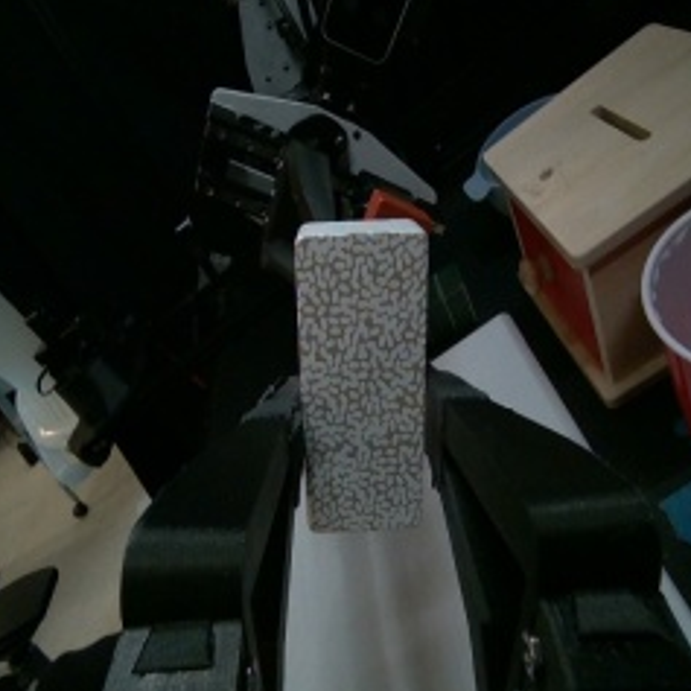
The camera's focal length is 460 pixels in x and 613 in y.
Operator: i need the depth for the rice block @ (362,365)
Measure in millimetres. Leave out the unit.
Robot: 126
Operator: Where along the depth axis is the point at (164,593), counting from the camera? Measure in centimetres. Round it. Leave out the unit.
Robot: 7
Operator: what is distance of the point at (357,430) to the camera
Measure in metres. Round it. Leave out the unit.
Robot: 0.13
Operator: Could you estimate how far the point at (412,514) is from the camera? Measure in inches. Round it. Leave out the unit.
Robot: 5
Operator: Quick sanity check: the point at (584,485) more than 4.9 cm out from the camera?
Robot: yes
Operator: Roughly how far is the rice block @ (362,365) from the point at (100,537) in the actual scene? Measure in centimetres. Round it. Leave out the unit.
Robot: 280
